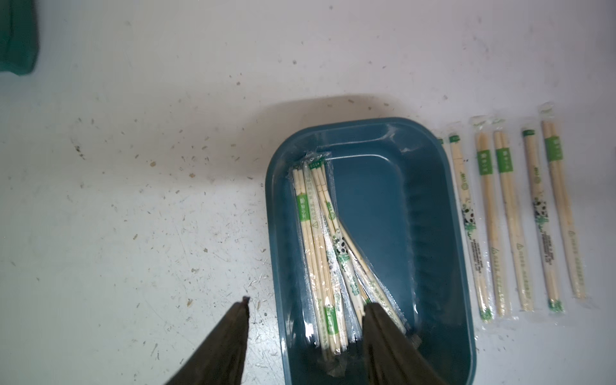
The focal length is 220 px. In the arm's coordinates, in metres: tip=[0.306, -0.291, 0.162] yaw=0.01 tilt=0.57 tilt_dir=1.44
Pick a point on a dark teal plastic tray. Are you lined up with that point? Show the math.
Dark teal plastic tray: at (390, 165)
Spot straight below the gripper: (296, 252)
Gap right in the image: about 0.110 m
Gap up in the image: about 0.092 m
Image right, in the arm's axes = (cos(yaw), sin(yaw)) = (cos(0.01), sin(0.01)) = (1.000, 0.010)
Image up, in the arm's axes = (-sin(yaw), cos(yaw)) = (-0.010, 1.000)
Move = gap right * image right + gap up * image up = 0.110 * (1.000, 0.010) + 0.092 * (-0.010, 1.000) = (0.109, 0.093) m
Goal = tip + move = (0.306, -0.291) + (0.109, 0.093) = (0.415, -0.198) m
Length of the move = sqrt(0.109^2 + 0.093^2) = 0.143 m
Lined up (within 0.02 m)? 0.143 >= 0.02, so no
